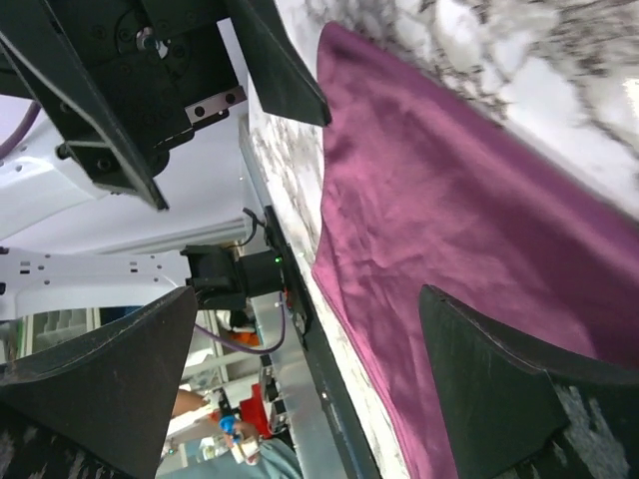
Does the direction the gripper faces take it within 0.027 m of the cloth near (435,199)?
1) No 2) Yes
1
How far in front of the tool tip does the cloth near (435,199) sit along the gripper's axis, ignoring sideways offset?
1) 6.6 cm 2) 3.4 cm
1
